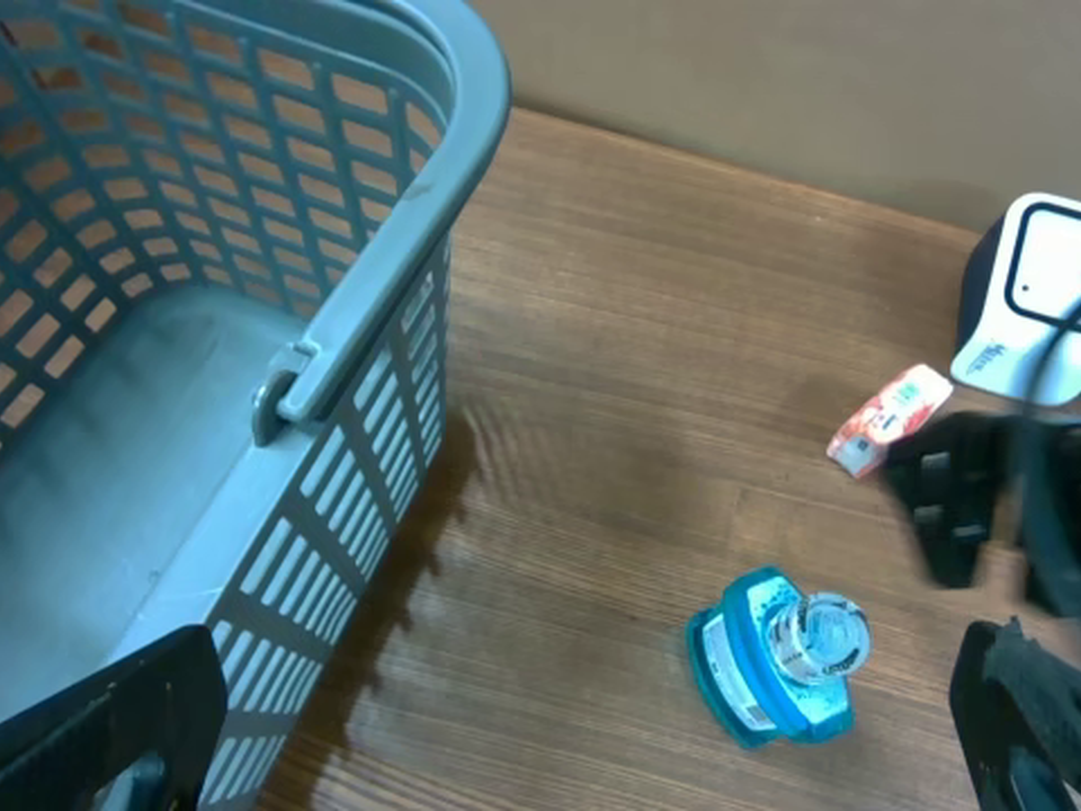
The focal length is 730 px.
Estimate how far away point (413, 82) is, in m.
0.278
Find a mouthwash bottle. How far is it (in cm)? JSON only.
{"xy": [778, 640], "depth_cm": 29.8}
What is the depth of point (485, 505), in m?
0.473
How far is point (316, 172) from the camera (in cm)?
35.0
